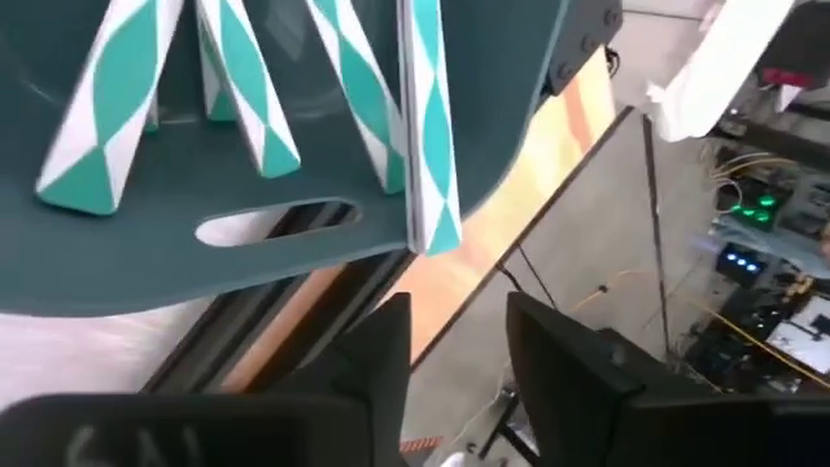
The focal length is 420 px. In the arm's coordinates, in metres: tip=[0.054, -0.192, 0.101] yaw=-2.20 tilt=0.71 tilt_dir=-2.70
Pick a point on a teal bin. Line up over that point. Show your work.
Teal bin: pixel (122, 263)
Spot straight below the gripper: (290, 155)
Gap right in the image ≈ -0.063 m
Gap up in the image ≈ 0.025 m (measured in the arm's xy plane; from this camera angle, the point appears below the landing spot)
Image right, in the arm's axes = (cos(yaw), sin(yaw)) = (cos(-2.20), sin(-2.20)) = (-0.589, -0.808)
Image up, in the arm's axes = (-sin(yaw), cos(yaw)) = (0.808, -0.589)
Move = gap right × image right + gap up × image up = -0.063 × (-0.589, -0.808) + 0.025 × (0.808, -0.589) = (0.057, 0.036) m
Goal = tip + move = (0.054, -0.192) + (0.057, 0.036) = (0.111, -0.156) m
Length of the move = √(0.057² + 0.036²) = 0.067 m
Lined up already (within 0.02 m)? 0.067 ≥ 0.02, so no
